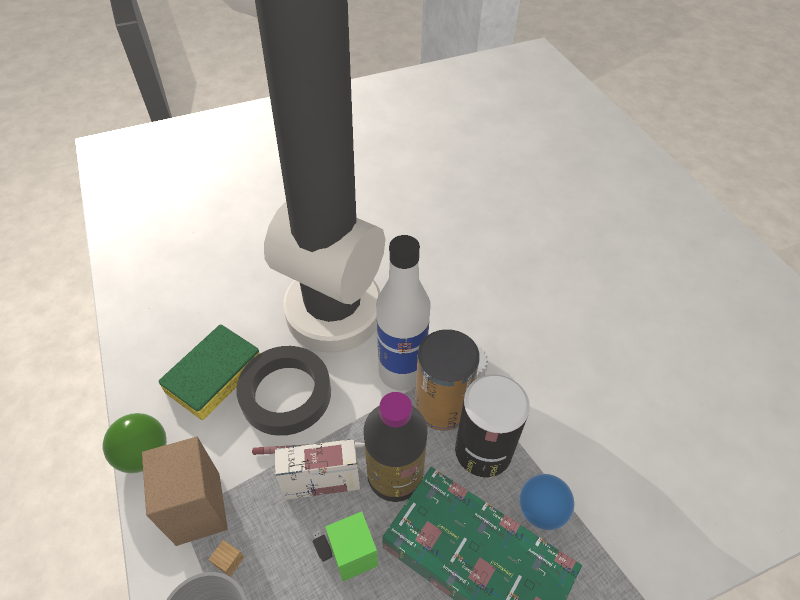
[request] Looking at this photo, what's the depth of the bottle located at [401, 316]? Tell me briefly.
[reply] About 63.3 centimetres.
[request] Please report the distance between the lens and the box located at [183, 491]. Tell me briefly.
[reply] About 56.5 centimetres from the camera.
[request] Distance of the ball located at [546, 502] from the lens? Tell me briefly.
[reply] About 60.5 centimetres from the camera.
[request] What's the camera depth reading for pixel [753, 37]? Tell me briefly.
[reply] Roughly 268.4 centimetres from the viewpoint.
[request] Which sits closer to the camera, pixel [260, 269] or pixel [271, 257], in this frame? Tell me briefly.
[reply] The closer one is pixel [271, 257].
[request] At what distance from the camera does pixel [168, 482] appear? Tell me briefly.
[reply] Its depth is about 57.0 centimetres.
[request] Camera distance of pixel [720, 415]? Tell me briefly.
[reply] About 73.0 centimetres from the camera.
[request] Tell me how far into the scene pixel [479, 102] sits, measured from the camera. Tell me briefly.
[reply] Pixel [479, 102] sits about 113.2 centimetres away.
